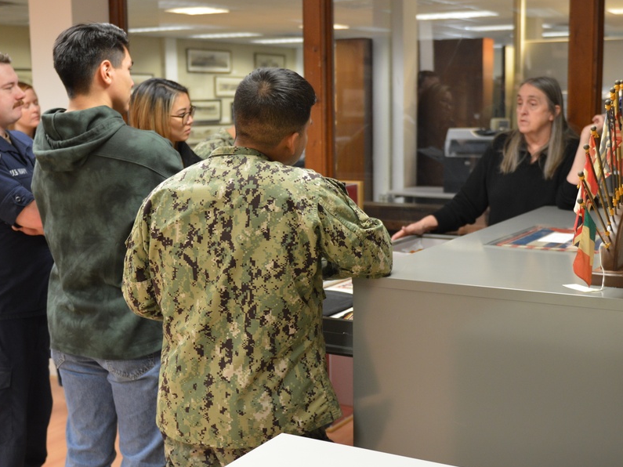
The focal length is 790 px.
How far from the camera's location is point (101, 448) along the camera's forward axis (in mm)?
2337

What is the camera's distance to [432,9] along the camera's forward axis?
3.88m

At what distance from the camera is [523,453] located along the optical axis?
1.62 metres

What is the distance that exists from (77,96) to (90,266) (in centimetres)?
45

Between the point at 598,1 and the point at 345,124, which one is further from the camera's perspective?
the point at 345,124

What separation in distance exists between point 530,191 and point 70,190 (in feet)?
6.03

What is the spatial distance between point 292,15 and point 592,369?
309 cm

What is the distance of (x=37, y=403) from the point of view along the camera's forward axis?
2998mm

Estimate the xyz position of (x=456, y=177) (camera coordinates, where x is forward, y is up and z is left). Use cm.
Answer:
(398, 28, -73)

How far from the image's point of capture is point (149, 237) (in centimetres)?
175

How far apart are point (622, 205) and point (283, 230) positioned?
2.34 ft

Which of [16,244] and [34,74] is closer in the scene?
[16,244]

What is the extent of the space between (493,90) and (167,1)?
198 centimetres

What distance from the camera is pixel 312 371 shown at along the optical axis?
1745 millimetres

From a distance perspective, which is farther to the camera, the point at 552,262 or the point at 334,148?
the point at 334,148

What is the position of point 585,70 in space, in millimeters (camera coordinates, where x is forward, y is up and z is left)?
(3456, 709, -1191)

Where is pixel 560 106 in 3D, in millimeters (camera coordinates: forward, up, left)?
(3234, 514, -1012)

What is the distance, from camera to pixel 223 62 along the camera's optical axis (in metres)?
4.53

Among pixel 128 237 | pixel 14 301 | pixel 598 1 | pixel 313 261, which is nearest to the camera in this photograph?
pixel 313 261

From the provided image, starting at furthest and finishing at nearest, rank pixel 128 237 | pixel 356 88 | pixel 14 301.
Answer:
pixel 356 88, pixel 14 301, pixel 128 237

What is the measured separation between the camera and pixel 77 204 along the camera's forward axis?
2069mm

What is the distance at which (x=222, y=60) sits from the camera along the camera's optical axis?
4.54 m

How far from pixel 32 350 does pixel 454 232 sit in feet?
6.46
